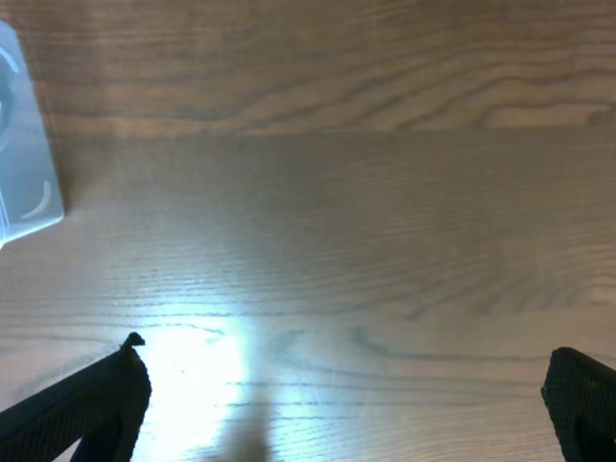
Could you work out the distance between the surface at column 399, row 214 and the surface at column 288, row 383, in centimetres? Answer in JSON. -> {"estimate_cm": 19.3}
Does the surface at column 499, row 404 fall at a range of less than 20 cm from the camera? Answer in JSON. -> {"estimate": false}
depth from camera for the surface at column 276, row 248
Report lengths in centimetres. Answer in JSON. -> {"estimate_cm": 38.2}
please estimate depth for the surface at column 288, row 383
Report lengths in centimetres. Answer in JSON. -> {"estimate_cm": 40.3}
